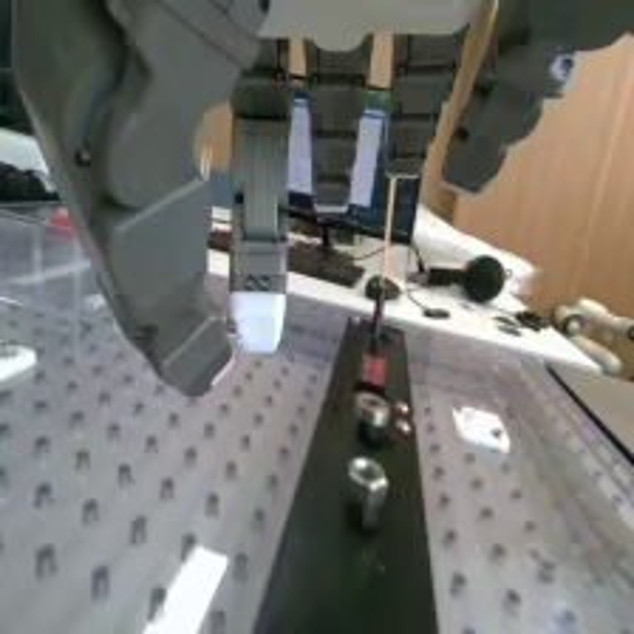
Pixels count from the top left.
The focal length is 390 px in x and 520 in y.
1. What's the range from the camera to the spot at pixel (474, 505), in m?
Approximately 0.232 metres
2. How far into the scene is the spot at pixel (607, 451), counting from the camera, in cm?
Approximately 32.2 centimetres
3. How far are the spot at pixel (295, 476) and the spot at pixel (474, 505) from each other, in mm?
Approximately 108 millimetres
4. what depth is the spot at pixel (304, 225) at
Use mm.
Approximately 1534 millimetres
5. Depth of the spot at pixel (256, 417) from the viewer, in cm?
Approximately 27.0 centimetres
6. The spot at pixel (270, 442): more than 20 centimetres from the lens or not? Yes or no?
Yes
